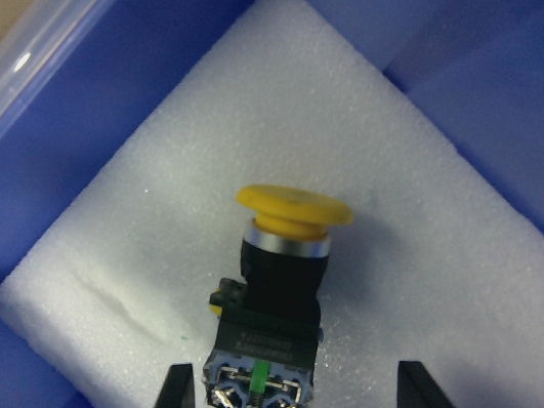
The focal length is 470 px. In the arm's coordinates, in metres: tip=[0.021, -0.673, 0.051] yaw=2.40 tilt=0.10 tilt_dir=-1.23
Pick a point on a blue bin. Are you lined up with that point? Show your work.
Blue bin: pixel (480, 43)
Spot straight below the gripper: (293, 385)
Error right in the image: about 0.041 m
Error up in the image: about 0.096 m
Image right, in the arm's axes = (cos(yaw), sin(yaw)) = (cos(2.40), sin(2.40)) = (-0.737, 0.675)
Image up, in the arm's axes = (-sin(yaw), cos(yaw)) = (-0.675, -0.737)
Move = error right * image right + error up * image up = 0.041 * (-0.737, 0.675) + 0.096 * (-0.675, -0.737) = (-0.095, -0.043) m
Goal = tip + move = (0.021, -0.673) + (-0.095, -0.043) = (-0.074, -0.716) m
Length of the move = sqrt((-0.095)^2 + (-0.043)^2) = 0.104 m
Lined up (within 0.02 m)? 0.104 >= 0.02, so no
